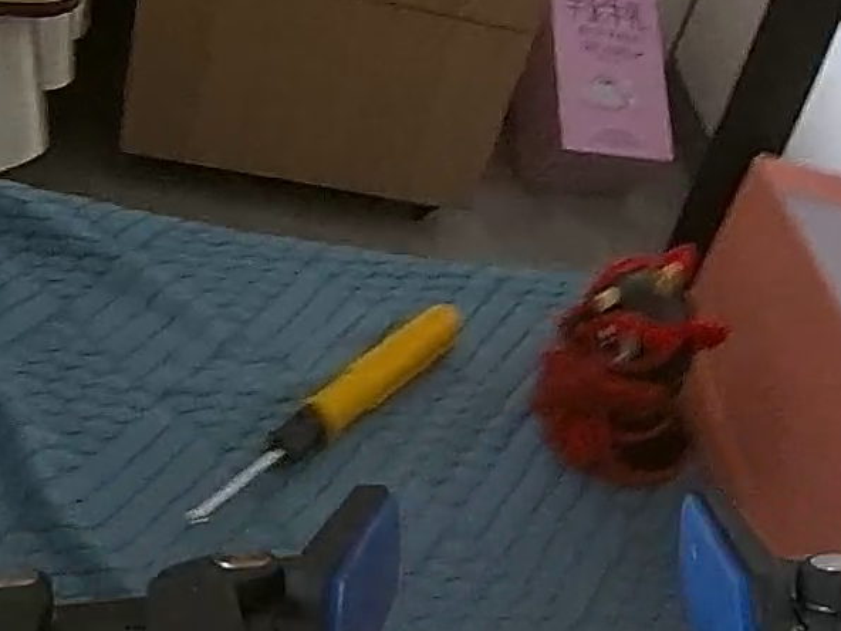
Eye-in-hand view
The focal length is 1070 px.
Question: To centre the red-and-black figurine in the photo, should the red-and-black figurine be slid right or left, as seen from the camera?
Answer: left

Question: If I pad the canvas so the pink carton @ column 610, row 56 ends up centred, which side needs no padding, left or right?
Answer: left

